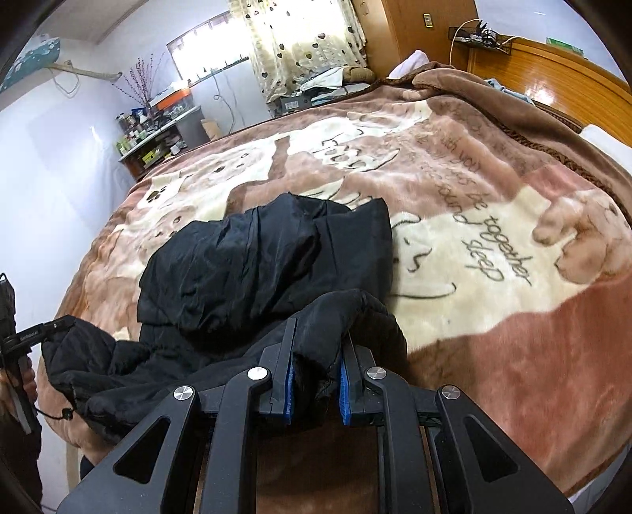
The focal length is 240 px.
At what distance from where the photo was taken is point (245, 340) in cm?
32.7

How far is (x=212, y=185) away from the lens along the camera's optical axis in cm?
78.5

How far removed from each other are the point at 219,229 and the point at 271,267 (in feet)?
0.508

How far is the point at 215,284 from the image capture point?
324mm

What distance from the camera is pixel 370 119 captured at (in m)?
0.788

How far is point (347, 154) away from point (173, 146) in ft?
5.473

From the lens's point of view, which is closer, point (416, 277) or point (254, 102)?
point (416, 277)

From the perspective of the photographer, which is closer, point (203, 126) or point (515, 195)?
point (515, 195)

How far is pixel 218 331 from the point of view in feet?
1.026

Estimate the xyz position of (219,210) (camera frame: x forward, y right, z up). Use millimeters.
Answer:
(628, -262, 152)

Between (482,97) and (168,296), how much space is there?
2.901 feet

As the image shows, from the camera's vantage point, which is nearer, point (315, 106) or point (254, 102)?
point (315, 106)

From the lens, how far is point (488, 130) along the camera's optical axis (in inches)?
17.21

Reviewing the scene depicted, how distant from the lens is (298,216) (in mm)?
366

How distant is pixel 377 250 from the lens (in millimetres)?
316

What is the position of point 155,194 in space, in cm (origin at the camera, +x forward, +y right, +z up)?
(93.4, -74.9, 33.2)

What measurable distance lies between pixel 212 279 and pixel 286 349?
0.272 meters
